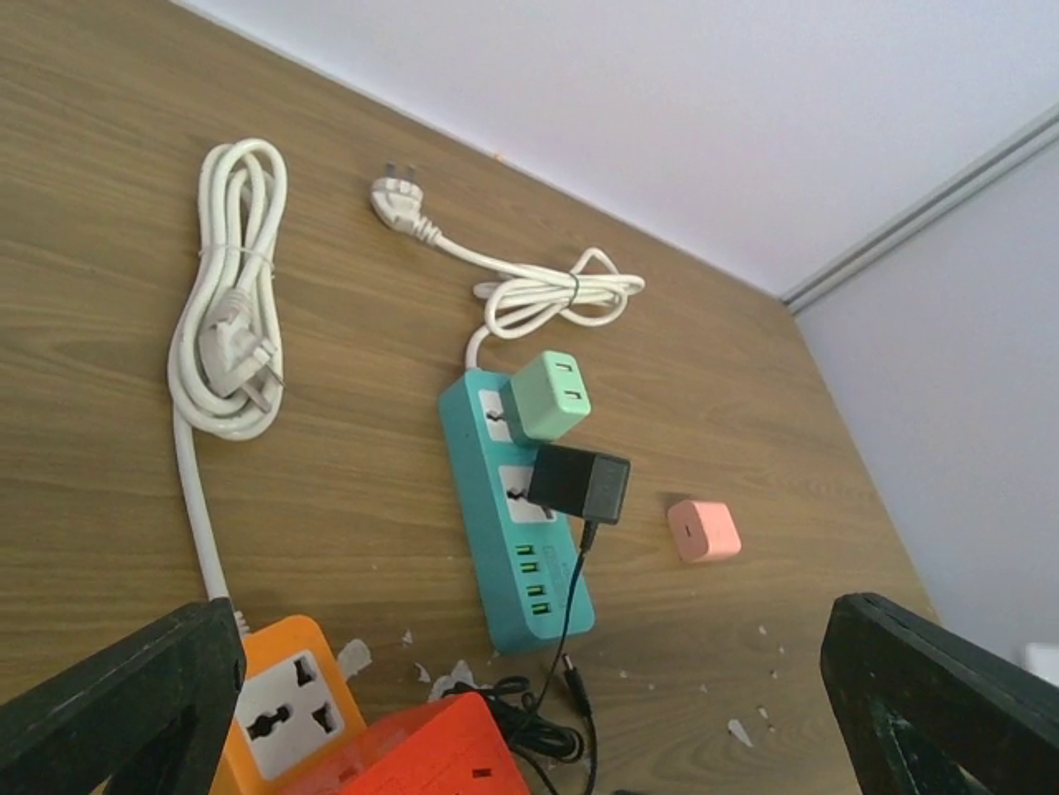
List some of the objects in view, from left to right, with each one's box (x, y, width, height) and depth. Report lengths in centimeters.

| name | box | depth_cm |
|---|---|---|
| teal power strip | [438, 369, 156, 285] | 34.5 |
| green charger cube | [501, 351, 90, 93] | 35.7 |
| black power adapter | [526, 444, 104, 108] | 32.3 |
| pink charger cube | [667, 500, 74, 63] | 46.2 |

